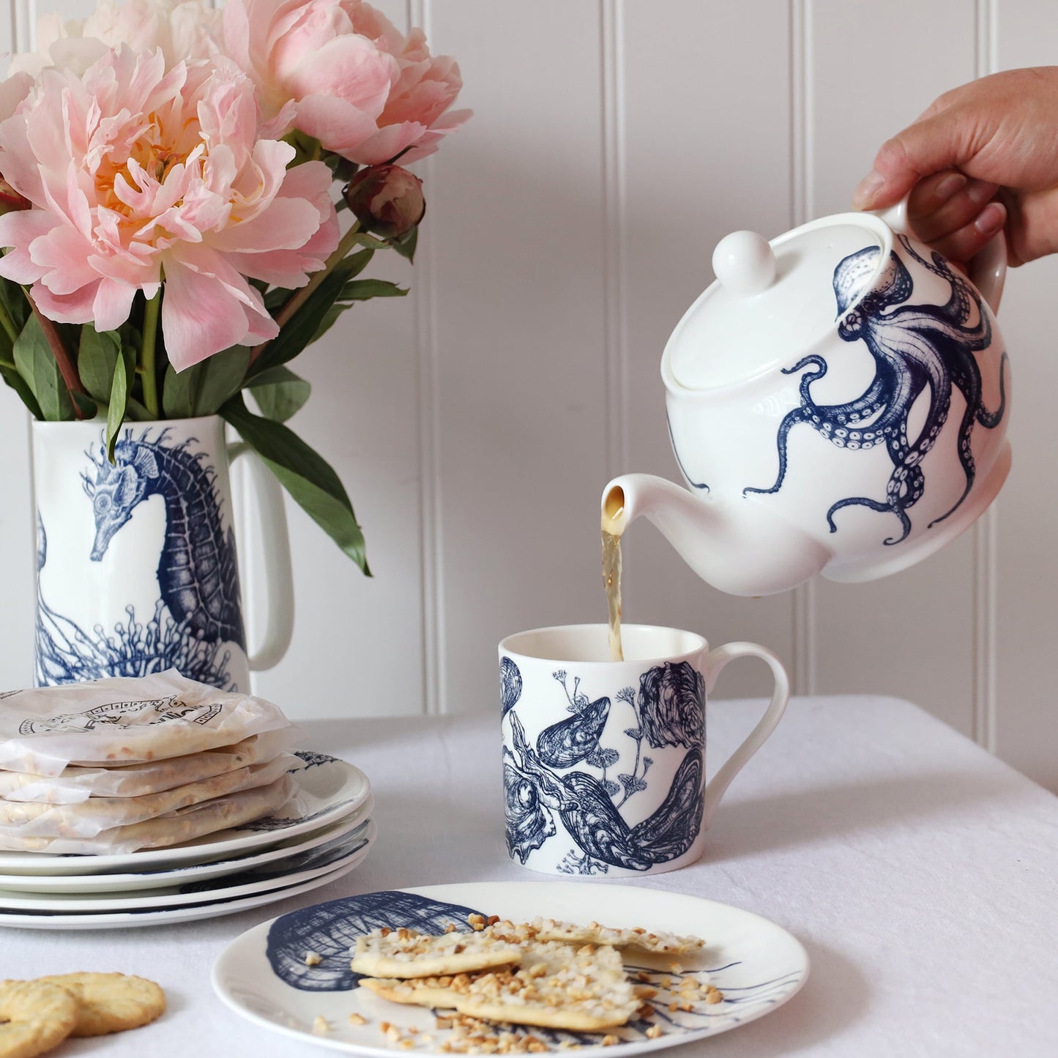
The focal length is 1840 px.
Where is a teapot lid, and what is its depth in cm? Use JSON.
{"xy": [775, 299], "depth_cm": 76.3}
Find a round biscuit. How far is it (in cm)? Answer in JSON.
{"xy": [111, 1001], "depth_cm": 63.3}
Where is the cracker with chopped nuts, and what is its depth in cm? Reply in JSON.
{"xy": [531, 989], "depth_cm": 62.2}
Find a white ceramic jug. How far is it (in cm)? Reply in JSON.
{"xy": [149, 556], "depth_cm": 84.5}
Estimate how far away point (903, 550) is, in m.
0.782
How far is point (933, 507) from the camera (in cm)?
76.3
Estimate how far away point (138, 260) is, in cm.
76.3
